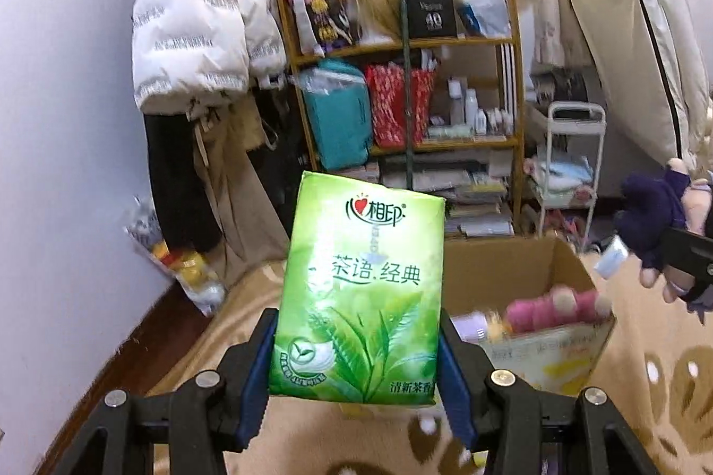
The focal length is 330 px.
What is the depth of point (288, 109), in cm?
110.9
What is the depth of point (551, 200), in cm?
84.3
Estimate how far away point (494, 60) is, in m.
1.01
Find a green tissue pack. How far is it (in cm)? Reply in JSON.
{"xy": [360, 289], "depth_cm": 9.7}
